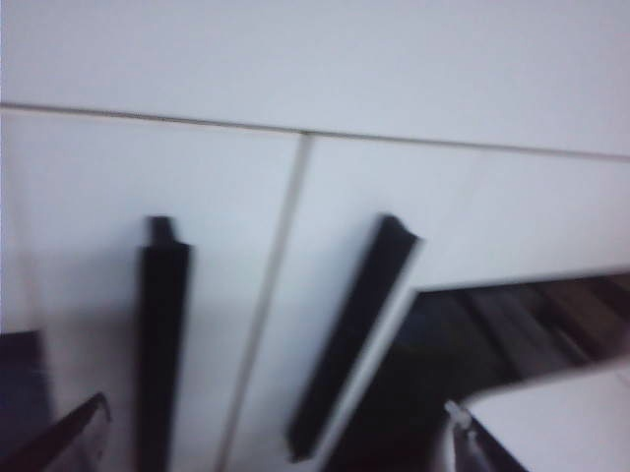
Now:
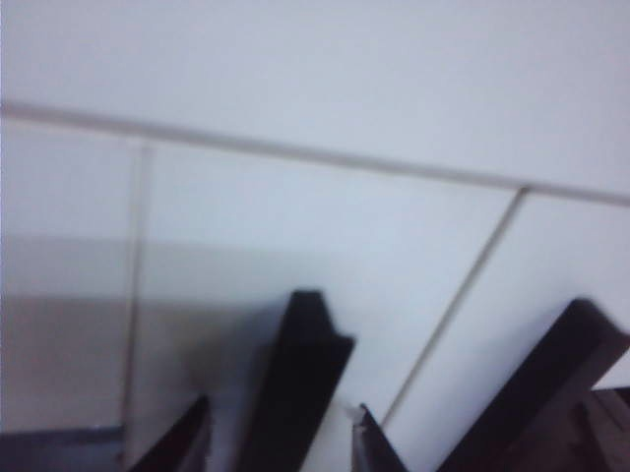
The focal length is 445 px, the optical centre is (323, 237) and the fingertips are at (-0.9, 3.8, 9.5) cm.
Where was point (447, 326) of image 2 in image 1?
[286, 240]
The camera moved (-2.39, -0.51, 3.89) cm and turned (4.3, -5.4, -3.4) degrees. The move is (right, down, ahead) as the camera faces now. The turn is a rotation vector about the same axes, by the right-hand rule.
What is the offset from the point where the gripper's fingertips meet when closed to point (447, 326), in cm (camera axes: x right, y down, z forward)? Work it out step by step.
Same point in image 1: (286, 240)
Lens distortion: small
Corrected for the turn = (286, 240) rotated by (-4.3, 5.4, 3.4) degrees = (327, 272)
Disparity in x = 327 - 447 = -120 px
Pixels from centre = 327 - 323 = 4 px
Depth = (focal length * move right - pixels from centre * move ahead) / disparity = (445 * (-2.39) - 4 * 3.89) / (-120) = (-1063.55 - 15.56) / (-120) = -1079.11 / (-120) = 9.0 cm
Right of the camera = (x - centre x) * depth / focal length = (447 - 323) * 9.0 / 445 = 2.5 cm
Down from the camera = (y - centre y) * depth / focal length = (326 - 237) * 9.0 / 445 = 1.8 cm
From the fingertips = (right, down, depth) - fingertips = (2.5, 1.8, 9.0) - (-0.9, 3.8, 9.5) = (3.4, -2.0, -0.5) cm
Is that point where the fingertips would close? no
